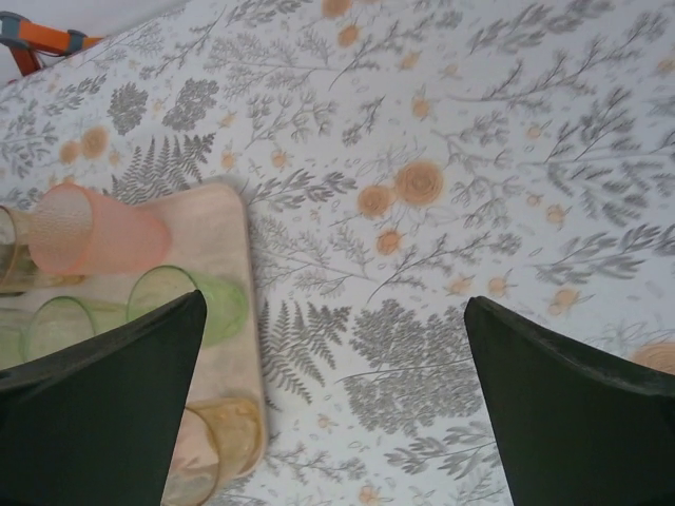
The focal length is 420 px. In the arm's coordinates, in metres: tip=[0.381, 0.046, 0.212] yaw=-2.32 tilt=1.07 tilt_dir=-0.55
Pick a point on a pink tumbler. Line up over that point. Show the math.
Pink tumbler: pixel (85, 232)
Spot straight below the gripper: (425, 314)
Gap right in the picture ~ -0.251 m
Gap up in the picture ~ 0.064 m
Picture right, in the arm's axes = (cos(yaw), sin(yaw)) = (cos(-2.32), sin(-2.32)) = (-0.681, -0.732)
Picture up, in the arm's axes = (-sin(yaw), cos(yaw)) = (0.732, -0.681)
Move = gap right * picture right + gap up * picture up = -0.251 * (-0.681, -0.732) + 0.064 * (0.732, -0.681) = (0.218, 0.140) m
Goal = tip + move = (0.381, 0.046) + (0.218, 0.140) = (0.599, 0.186) m
Distance to move = sqrt(0.218**2 + 0.140**2) = 0.259 m
Already lined up (within 0.02 m)? 0.259 >= 0.02, so no
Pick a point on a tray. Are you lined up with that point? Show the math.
Tray: pixel (205, 216)
Spot straight below the gripper: (425, 314)
Gap right in the picture ~ -0.214 m
Gap up in the picture ~ 0.098 m
Picture right, in the arm's axes = (cos(yaw), sin(yaw)) = (cos(-2.32), sin(-2.32)) = (-0.681, -0.732)
Picture up, in the arm's axes = (-sin(yaw), cos(yaw)) = (0.732, -0.681)
Move = gap right * picture right + gap up * picture up = -0.214 * (-0.681, -0.732) + 0.098 * (0.732, -0.681) = (0.217, 0.090) m
Goal = tip + move = (0.381, 0.046) + (0.217, 0.090) = (0.598, 0.136) m
Distance to move = sqrt(0.217**2 + 0.090**2) = 0.235 m
Lined up (within 0.02 m)? 0.235 >= 0.02, so no
